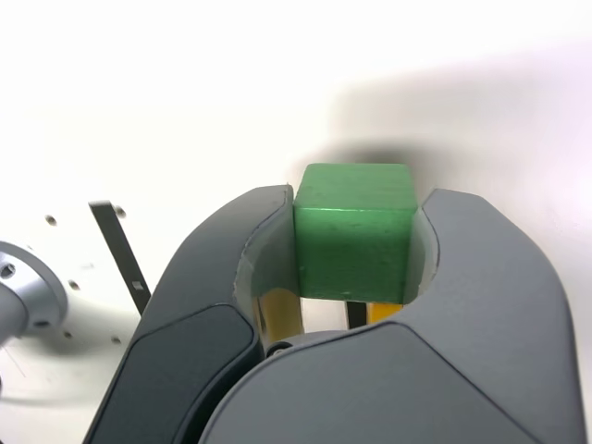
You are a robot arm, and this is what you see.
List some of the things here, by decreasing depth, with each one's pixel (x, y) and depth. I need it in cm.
- black metal strip: [356, 311], 30.1 cm
- black metal strip: [104, 213], 28.5 cm

